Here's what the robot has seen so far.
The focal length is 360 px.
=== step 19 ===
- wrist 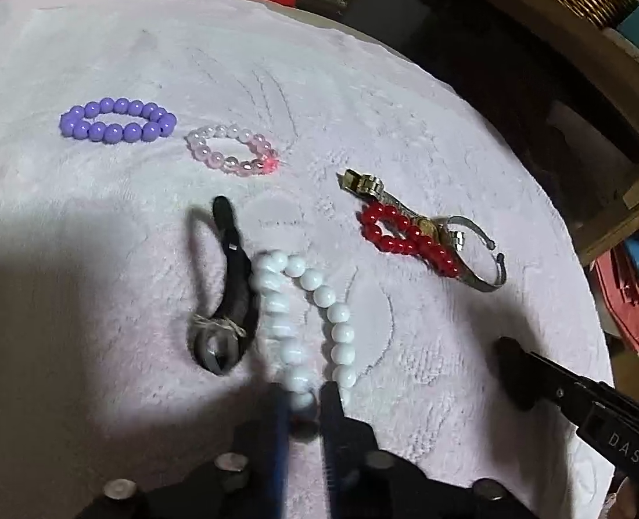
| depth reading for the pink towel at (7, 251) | 4 in. |
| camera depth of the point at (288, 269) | 6 in. |
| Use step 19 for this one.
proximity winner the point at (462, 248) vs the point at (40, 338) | The point at (40, 338). |
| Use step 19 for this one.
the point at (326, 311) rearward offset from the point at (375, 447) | 3 in. |
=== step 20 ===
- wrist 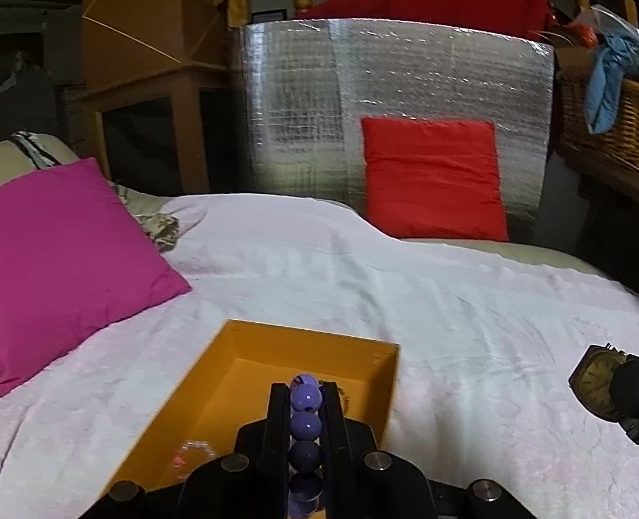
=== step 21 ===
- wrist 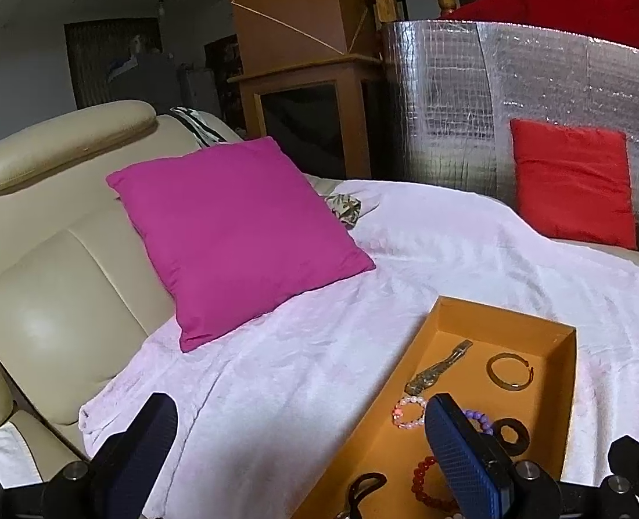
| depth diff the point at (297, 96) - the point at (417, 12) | -95 in. |
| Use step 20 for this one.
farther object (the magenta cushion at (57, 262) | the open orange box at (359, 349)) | The magenta cushion. |
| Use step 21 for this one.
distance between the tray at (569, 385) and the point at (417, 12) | 181 in. |
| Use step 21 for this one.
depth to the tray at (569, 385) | 12 in. |
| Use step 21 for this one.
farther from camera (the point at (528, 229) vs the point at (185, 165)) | The point at (528, 229). |
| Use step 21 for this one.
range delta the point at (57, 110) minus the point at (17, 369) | 106 in. |
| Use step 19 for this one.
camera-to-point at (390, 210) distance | 8 in. |
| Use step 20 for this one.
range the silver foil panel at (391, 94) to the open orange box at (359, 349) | 35 in. |
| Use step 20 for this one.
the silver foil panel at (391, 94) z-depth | 39 in. |
